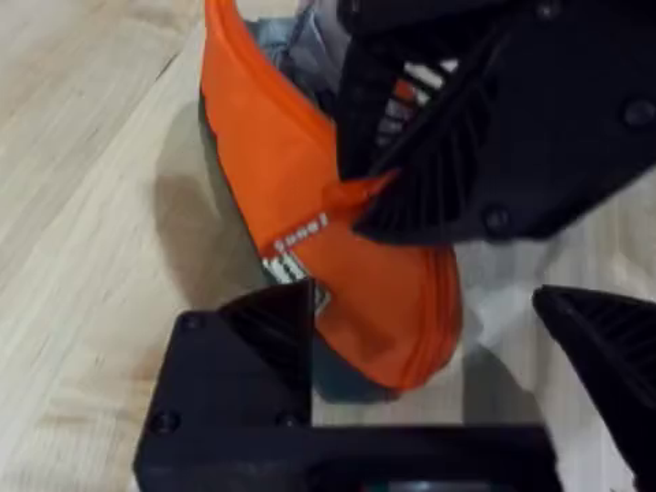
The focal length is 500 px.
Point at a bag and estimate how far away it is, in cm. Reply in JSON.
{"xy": [339, 260], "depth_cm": 20.5}
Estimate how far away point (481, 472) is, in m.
0.102
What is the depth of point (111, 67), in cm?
32.2
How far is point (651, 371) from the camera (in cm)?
15.4
